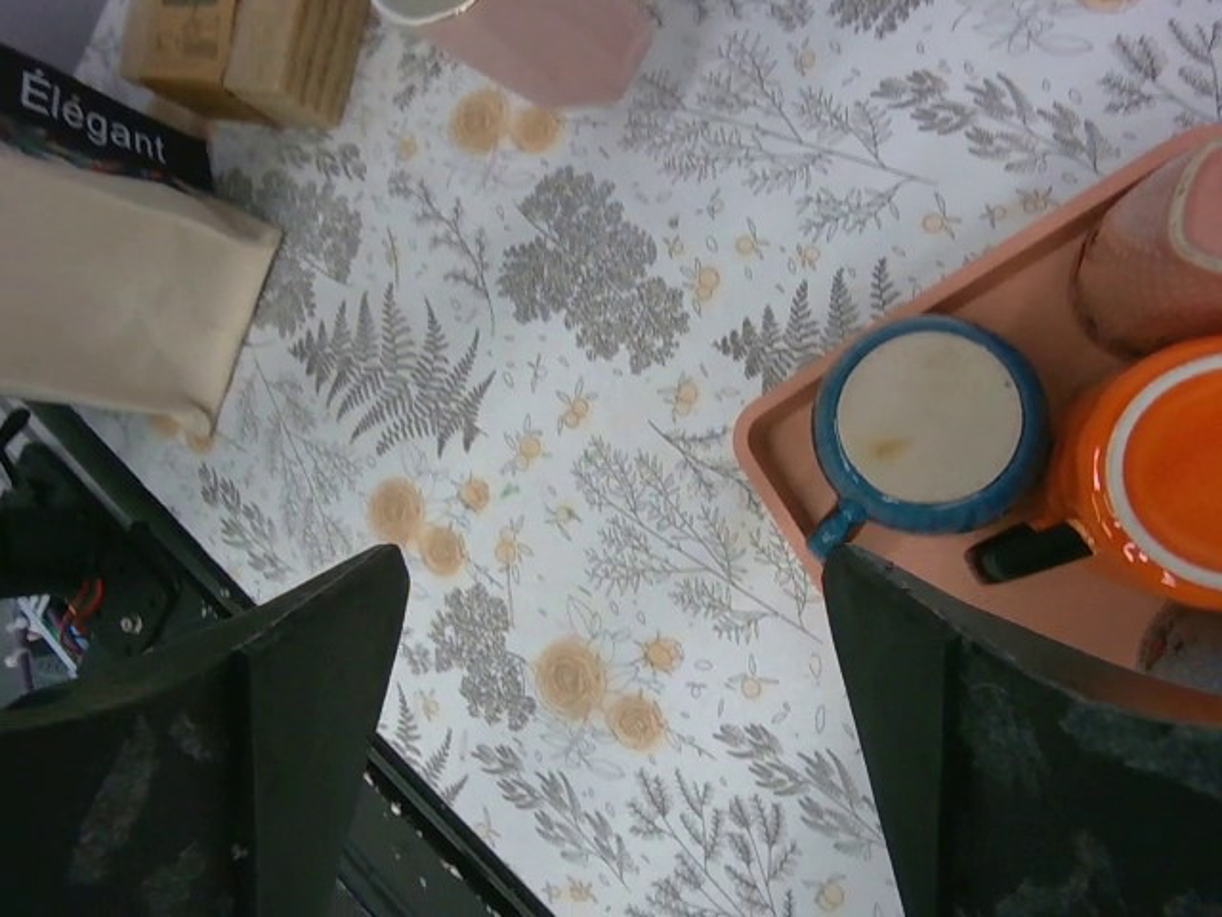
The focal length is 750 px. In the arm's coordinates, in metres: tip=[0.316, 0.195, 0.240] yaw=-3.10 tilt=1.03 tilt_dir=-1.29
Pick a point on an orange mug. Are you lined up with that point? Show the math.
Orange mug: at (1131, 497)
Where the gripper would land if lowered straight down: (791, 554)
Gap right in the image ≈ 0.119 m
Gap up in the image ≈ 0.016 m
Image right, in the arm's axes = (cos(yaw), sin(yaw)) = (cos(-3.10), sin(-3.10)) = (-0.999, -0.042)
Image up, in the arm's axes = (-sin(yaw), cos(yaw)) = (0.042, -0.999)
Move = gap right × image right + gap up × image up = 0.119 × (-0.999, -0.042) + 0.016 × (0.042, -0.999) = (-0.118, -0.021) m
Target = tip + move = (0.316, 0.195) + (-0.118, -0.021) = (0.198, 0.174) m
Length of the move = √((-0.118)² + (-0.021)²) = 0.120 m
Lined up (within 0.02 m)? 0.120 ≥ 0.02, so no
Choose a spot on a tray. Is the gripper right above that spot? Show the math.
Tray: at (1012, 291)
Where the gripper would land if lowered straight down: (791, 554)
Gap right in the image ≈ 0.102 m
Gap up in the image ≈ 0.110 m
Image right, in the arm's axes = (cos(yaw), sin(yaw)) = (cos(-3.10), sin(-3.10)) = (-0.999, -0.042)
Image up, in the arm's axes = (-sin(yaw), cos(yaw)) = (0.042, -0.999)
Move = gap right × image right + gap up × image up = 0.102 × (-0.999, -0.042) + 0.110 × (0.042, -0.999) = (-0.097, -0.114) m
Target = tip + move = (0.316, 0.195) + (-0.097, -0.114) = (0.219, 0.081) m
Length of the move = √((-0.097)² + (-0.114)²) = 0.150 m
Lined up (within 0.02 m)? 0.150 ≥ 0.02, so no
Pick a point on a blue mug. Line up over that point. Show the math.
Blue mug: at (930, 409)
Where the gripper would land if lowered straight down: (791, 554)
Gap right in the image ≈ 0.064 m
Gap up in the image ≈ 0.051 m
Image right, in the arm's axes = (cos(yaw), sin(yaw)) = (cos(-3.10), sin(-3.10)) = (-0.999, -0.042)
Image up, in the arm's axes = (-sin(yaw), cos(yaw)) = (0.042, -0.999)
Move = gap right × image right + gap up × image up = 0.064 × (-0.999, -0.042) + 0.051 × (0.042, -0.999) = (-0.062, -0.054) m
Target = tip + move = (0.316, 0.195) + (-0.062, -0.054) = (0.254, 0.141) m
Length of the move = √((-0.062)² + (-0.054)²) = 0.082 m
Lined up to begin with (within 0.02 m)? 0.082 ≥ 0.02, so no
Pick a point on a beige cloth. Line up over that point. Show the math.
Beige cloth: at (128, 277)
Where the gripper would land if lowered straight down: (791, 554)
Gap right in the image ≈ -0.368 m
Gap up in the image ≈ 0.167 m
Image right, in the arm's axes = (cos(yaw), sin(yaw)) = (cos(-3.10), sin(-3.10)) = (-0.999, -0.042)
Image up, in the arm's axes = (-sin(yaw), cos(yaw)) = (0.042, -0.999)
Move = gap right × image right + gap up × image up = -0.368 × (-0.999, -0.042) + 0.167 × (0.042, -0.999) = (0.375, -0.151) m
Target = tip + move = (0.316, 0.195) + (0.375, -0.151) = (0.691, 0.044) m
Length of the move = √(0.375² + (-0.151)²) = 0.404 m
Lined up to begin with (within 0.02 m)? 0.404 ≥ 0.02, so no
